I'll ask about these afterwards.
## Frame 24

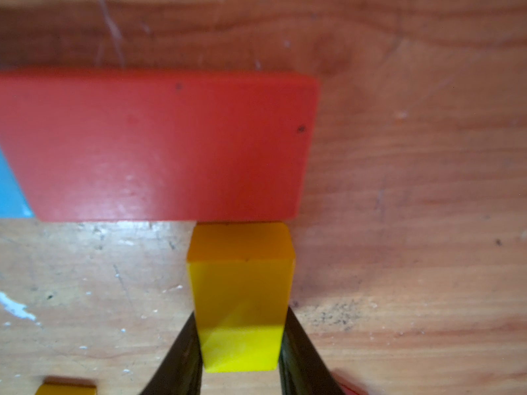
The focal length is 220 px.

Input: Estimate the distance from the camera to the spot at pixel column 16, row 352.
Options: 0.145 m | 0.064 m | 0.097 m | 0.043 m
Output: 0.097 m
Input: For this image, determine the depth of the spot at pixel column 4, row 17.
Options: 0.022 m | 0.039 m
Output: 0.039 m
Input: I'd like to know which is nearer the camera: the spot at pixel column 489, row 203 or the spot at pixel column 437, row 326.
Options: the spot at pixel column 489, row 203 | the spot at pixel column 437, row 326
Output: the spot at pixel column 489, row 203
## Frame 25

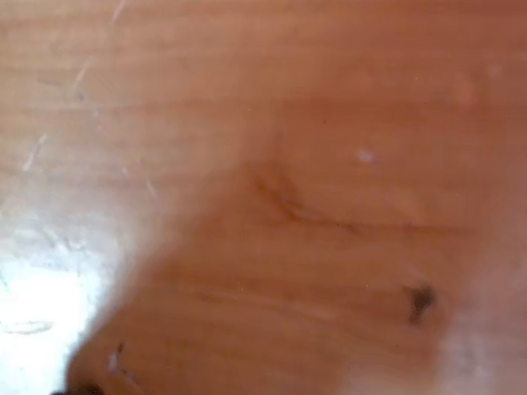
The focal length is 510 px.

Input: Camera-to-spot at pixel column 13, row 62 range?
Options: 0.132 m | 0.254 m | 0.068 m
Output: 0.068 m
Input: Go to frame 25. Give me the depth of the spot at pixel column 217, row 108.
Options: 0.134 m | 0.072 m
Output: 0.072 m
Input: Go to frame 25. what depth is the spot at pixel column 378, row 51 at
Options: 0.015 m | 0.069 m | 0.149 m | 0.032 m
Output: 0.069 m
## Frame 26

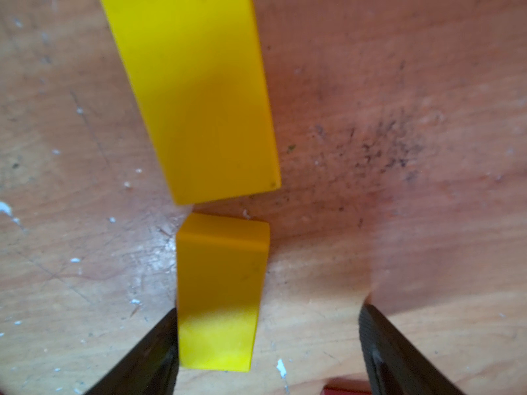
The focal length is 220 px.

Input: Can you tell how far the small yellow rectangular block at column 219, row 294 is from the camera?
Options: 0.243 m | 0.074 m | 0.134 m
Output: 0.074 m
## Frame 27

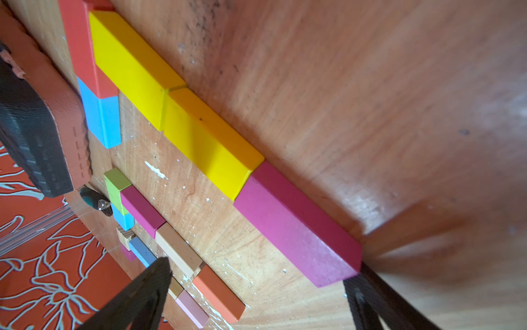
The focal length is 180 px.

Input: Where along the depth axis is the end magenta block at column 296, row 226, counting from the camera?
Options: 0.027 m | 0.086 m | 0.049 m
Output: 0.086 m
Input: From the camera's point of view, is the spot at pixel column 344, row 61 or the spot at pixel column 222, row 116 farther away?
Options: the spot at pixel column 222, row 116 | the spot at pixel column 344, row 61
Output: the spot at pixel column 222, row 116
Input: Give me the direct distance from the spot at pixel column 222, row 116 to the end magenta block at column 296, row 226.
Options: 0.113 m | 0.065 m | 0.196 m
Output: 0.065 m
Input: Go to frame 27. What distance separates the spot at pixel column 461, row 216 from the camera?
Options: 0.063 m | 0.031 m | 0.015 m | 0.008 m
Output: 0.063 m
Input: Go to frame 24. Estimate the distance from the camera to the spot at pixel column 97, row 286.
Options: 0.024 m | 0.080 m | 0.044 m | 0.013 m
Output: 0.080 m
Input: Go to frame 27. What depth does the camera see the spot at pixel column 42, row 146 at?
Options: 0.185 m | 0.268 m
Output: 0.185 m
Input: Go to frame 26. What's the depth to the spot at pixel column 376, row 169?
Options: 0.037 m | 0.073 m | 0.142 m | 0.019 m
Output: 0.073 m
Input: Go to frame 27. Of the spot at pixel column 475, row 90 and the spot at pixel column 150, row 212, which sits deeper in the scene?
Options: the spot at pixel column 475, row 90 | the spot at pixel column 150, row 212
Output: the spot at pixel column 150, row 212
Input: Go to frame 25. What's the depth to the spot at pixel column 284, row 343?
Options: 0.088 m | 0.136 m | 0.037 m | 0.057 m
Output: 0.088 m
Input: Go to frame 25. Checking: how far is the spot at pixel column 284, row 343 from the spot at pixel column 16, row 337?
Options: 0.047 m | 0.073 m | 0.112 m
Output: 0.047 m
